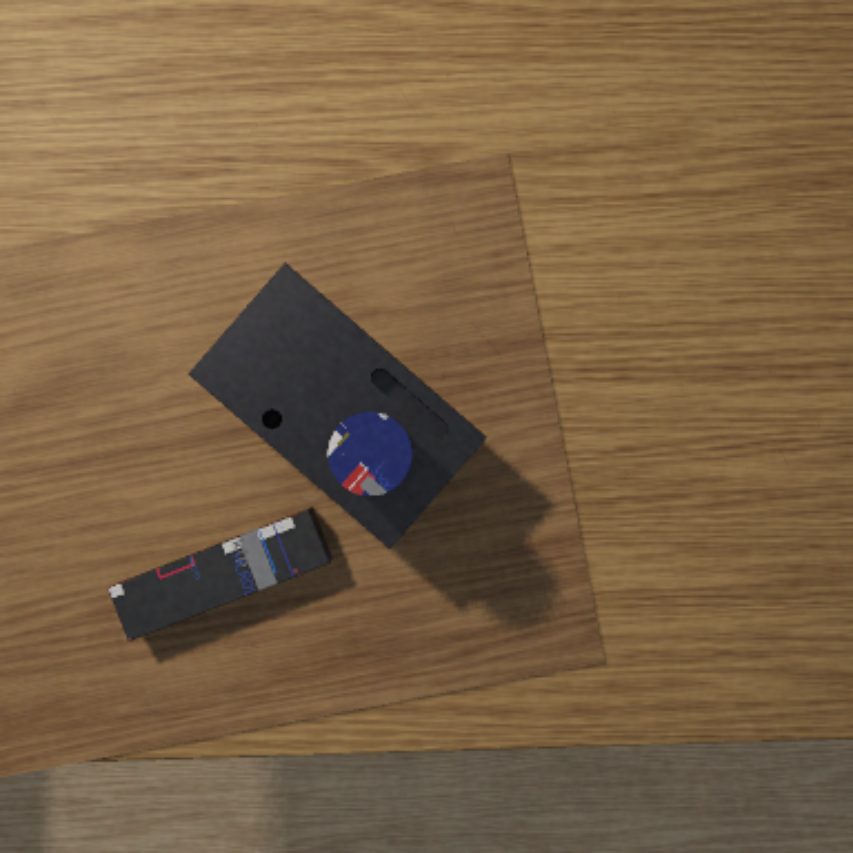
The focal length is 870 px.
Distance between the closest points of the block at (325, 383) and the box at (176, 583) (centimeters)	2
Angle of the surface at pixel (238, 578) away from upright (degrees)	90
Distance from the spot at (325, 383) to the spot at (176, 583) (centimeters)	16
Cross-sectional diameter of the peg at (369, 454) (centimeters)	4
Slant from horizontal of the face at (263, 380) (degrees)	0
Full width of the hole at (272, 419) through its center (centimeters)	1
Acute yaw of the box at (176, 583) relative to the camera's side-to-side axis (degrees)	21
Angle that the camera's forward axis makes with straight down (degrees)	3
